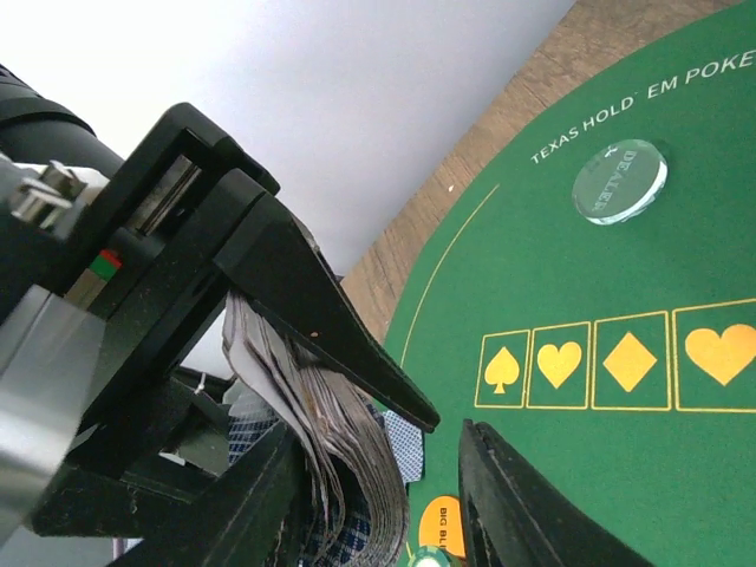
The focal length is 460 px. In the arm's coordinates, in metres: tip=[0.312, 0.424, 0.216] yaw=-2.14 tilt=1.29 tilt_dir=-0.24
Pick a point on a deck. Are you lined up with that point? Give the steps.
Deck: pixel (377, 482)
Spot straight below the gripper: (383, 449)
Error right in the image ≈ -0.002 m
Error up in the image ≈ -0.007 m
Image right, in the arm's axes = (cos(yaw), sin(yaw)) = (cos(-2.14), sin(-2.14)) = (-0.539, -0.842)
Image up, in the arm's axes = (-sin(yaw), cos(yaw)) = (0.842, -0.539)
Move = error right * image right + error up * image up = -0.002 * (-0.539, -0.842) + (-0.007) * (0.842, -0.539) = (-0.005, 0.005) m
New position = tip + move = (0.312, 0.424) + (-0.005, 0.005) = (0.307, 0.429) m
Length of the move = sqrt((-0.005)^2 + 0.005^2) = 0.007 m
Lined up (within 0.02 m)? 0.007 < 0.02, so yes
